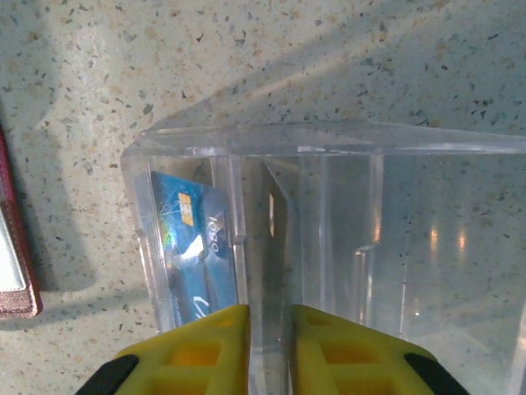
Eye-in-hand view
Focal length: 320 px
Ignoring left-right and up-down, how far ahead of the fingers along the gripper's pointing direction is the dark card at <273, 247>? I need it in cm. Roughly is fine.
4 cm
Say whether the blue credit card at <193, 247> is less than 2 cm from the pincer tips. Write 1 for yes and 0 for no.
0
